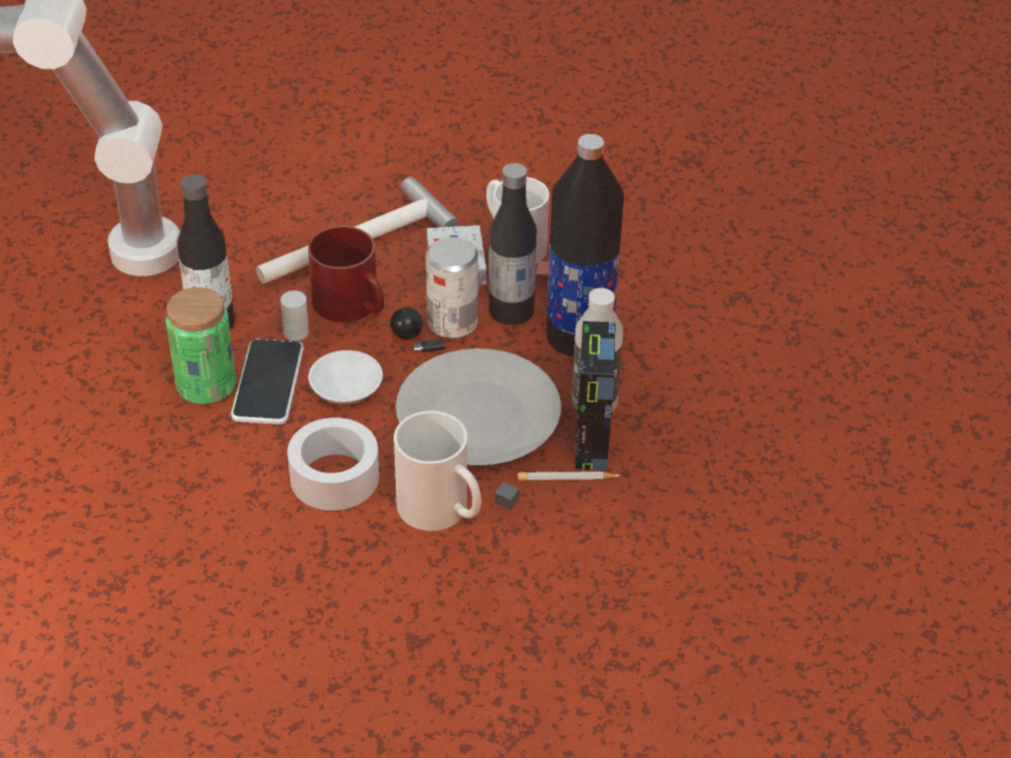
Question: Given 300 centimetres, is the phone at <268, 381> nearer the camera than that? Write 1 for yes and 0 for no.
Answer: 1

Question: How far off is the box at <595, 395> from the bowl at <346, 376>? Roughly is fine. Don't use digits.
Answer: Thirty-six centimetres

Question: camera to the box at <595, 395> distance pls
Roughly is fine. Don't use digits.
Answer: Two hundred thirteen centimetres

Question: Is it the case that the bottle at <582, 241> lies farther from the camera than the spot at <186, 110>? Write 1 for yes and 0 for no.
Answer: 0

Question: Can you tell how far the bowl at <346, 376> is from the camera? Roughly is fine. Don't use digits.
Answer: Two hundred thirty-three centimetres

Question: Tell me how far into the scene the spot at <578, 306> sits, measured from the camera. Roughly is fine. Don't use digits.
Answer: Two hundred thirty centimetres

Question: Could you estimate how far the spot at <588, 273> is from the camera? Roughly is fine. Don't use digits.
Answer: Two hundred twenty-six centimetres

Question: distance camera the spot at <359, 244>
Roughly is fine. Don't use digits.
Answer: Two hundred forty-one centimetres

